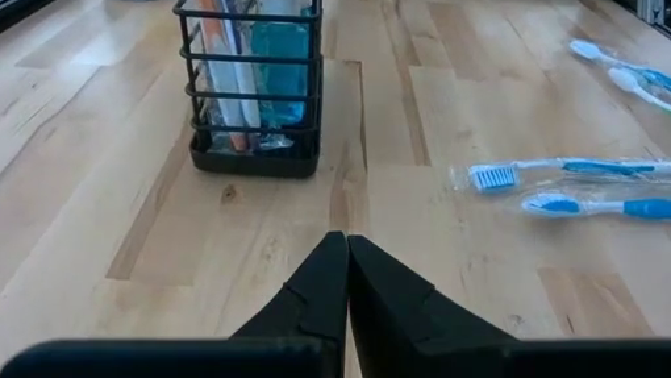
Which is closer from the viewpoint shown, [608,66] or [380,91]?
[380,91]

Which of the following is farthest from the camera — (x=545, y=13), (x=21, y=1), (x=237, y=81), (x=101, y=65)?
(x=545, y=13)

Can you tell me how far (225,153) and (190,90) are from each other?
4.6 cm

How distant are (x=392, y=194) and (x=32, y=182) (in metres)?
0.222

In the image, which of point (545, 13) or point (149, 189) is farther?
point (545, 13)

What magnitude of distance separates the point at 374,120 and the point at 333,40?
155 mm

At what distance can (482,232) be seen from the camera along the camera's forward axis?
0.250 meters

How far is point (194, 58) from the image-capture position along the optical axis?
0.709ft

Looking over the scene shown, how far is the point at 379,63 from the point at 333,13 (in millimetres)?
136

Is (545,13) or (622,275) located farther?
(545,13)

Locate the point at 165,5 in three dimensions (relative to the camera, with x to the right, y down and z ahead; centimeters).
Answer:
(-20.2, -21.7, 48.5)

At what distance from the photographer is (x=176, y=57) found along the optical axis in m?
0.387

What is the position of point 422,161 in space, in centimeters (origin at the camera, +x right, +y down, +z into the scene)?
(6.0, -1.9, 29.7)

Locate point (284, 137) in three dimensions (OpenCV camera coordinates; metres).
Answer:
(-0.032, -0.032, 0.264)

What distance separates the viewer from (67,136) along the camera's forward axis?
0.284 m

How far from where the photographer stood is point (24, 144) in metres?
0.273

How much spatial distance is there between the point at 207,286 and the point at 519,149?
236 millimetres

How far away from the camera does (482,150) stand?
312 mm

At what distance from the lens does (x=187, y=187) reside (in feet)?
0.840

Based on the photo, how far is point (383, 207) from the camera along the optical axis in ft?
0.851

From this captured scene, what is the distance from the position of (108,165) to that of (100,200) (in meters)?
0.033

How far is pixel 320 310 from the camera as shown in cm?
6.6

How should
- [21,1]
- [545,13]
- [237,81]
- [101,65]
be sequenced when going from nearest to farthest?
[237,81], [101,65], [21,1], [545,13]
